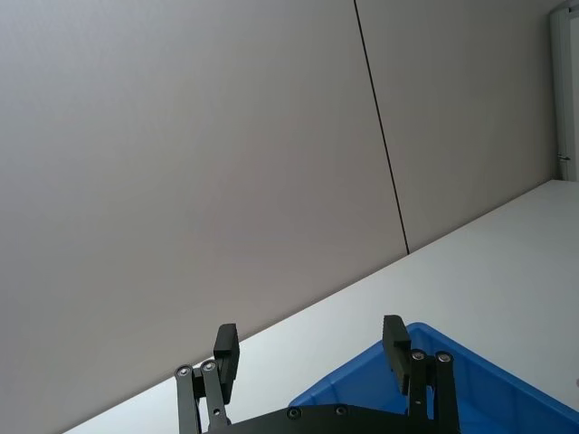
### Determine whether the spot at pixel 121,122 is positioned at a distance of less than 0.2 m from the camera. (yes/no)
no

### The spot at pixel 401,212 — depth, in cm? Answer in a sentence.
The spot at pixel 401,212 sits 66.8 cm from the camera.

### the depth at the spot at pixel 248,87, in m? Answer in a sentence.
Looking through the camera, the spot at pixel 248,87 is about 0.518 m away.

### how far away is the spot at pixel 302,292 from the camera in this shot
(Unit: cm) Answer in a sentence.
The camera sees the spot at pixel 302,292 at a depth of 61.3 cm.

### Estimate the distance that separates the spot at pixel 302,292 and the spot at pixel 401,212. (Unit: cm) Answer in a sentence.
The estimated distance from the spot at pixel 401,212 to the spot at pixel 302,292 is 23.9 cm.

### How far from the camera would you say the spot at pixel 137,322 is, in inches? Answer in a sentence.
In this image, the depth of the spot at pixel 137,322 is roughly 20.1 in.

